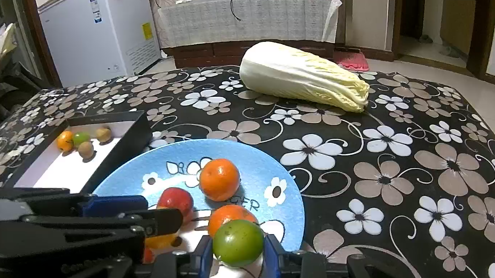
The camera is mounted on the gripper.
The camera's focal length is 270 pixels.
What would you say the width of the orange fruit at (219, 176) is? Reply in plain English.
About 1.5 in across.

Camera-to-orange fruit at (219, 176) range? Reply in plain English.
The camera is 9.4 in from the orange fruit at (219, 176).

Tell me which of the blue plate at (269, 192) and the green fruit at (237, 243) is more distant from the lens. Reply in plain English.
The blue plate, it's more distant.

how far between the blue plate at (269, 192) and the orange fruit at (219, 176)
Reply in plain English.
I get 1.9 in.

